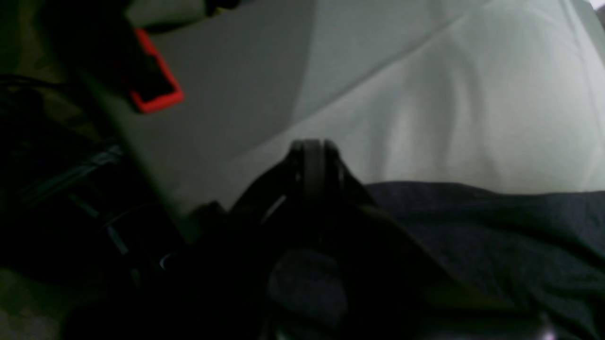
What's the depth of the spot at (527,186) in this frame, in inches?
Approx. 10.5 inches.
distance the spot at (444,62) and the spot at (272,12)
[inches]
Approx. 7.2 inches.
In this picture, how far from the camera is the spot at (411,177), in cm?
Approx. 22.7 centimeters.
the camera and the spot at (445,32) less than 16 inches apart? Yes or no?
Yes.
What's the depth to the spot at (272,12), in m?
Approx. 0.222 meters.
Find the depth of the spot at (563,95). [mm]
Approx. 324 millimeters.
